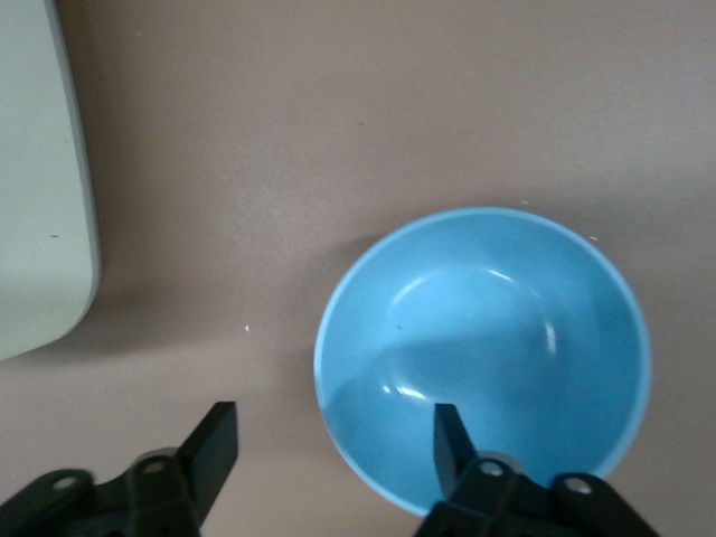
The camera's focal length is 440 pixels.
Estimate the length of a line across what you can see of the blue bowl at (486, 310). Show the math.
True size ≈ 13.7 cm
Edges: (316, 387), (643, 319)
Size in pixels = √((643 - 316)² + (387 - 319)²) = 334 px
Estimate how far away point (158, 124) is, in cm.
22.1
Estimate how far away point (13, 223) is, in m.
0.19
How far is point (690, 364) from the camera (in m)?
0.22
